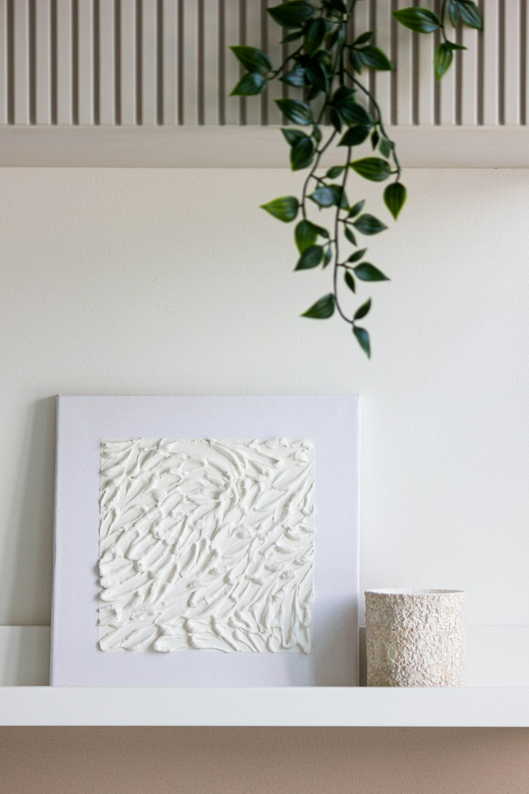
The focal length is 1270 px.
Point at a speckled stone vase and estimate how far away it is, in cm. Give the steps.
Location: (416, 638)
Endpoints: (365, 630), (464, 646)
Size in the image = sqrt((464 - 365)^2 + (646 - 630)^2) = 100 px
Physical size: about 9.4 cm
Depth = focal length * physical size / size in the image = 1270 * 9.4 / 100 = 119.4 cm
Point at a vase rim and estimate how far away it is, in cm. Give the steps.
Location: (414, 592)
Endpoints: (365, 591), (465, 592)
Size in the image = sqrt((465 - 365)^2 + (592 - 591)^2) = 100 px
Physical size: about 10.1 cm
Depth = focal length * physical size / size in the image = 1270 * 10.1 / 100 = 128.3 cm
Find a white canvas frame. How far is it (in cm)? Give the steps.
Location: (206, 424)
Endpoints: (55, 557), (357, 514)
Size in the image = sqrt((357 - 55)^2 + (557 - 514)^2) = 305 px
Physical size: about 31.0 cm
Depth = focal length * physical size / size in the image = 1270 * 31.0 / 305 = 129.1 cm
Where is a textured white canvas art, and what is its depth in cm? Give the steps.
Location: (206, 544)
Endpoints: (100, 576), (312, 513)
Size in the image = sqrt((312 - 100)^2 + (576 - 513)^2) = 221 px
Physical size: about 22.5 cm
Depth = focal length * physical size / size in the image = 1270 * 22.5 / 221 = 129.3 cm
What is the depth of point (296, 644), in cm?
126.9
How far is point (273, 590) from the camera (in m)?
1.276
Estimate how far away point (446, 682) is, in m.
1.198
